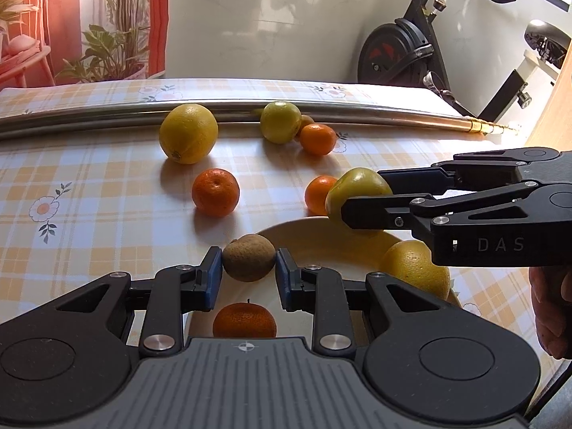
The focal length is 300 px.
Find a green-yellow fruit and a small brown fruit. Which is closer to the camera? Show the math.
Green-yellow fruit: pixel (279, 121), depth: about 31.2 cm
Small brown fruit: pixel (249, 263), depth: about 14.2 cm
Depths: 14.2 < 31.2
Closer to the camera: small brown fruit
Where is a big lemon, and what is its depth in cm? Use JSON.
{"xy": [189, 132], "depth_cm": 26.1}
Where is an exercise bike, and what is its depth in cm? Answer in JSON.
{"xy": [413, 52], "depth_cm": 101.1}
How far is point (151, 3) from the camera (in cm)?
89.8
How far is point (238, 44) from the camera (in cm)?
134.5
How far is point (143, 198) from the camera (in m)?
0.253
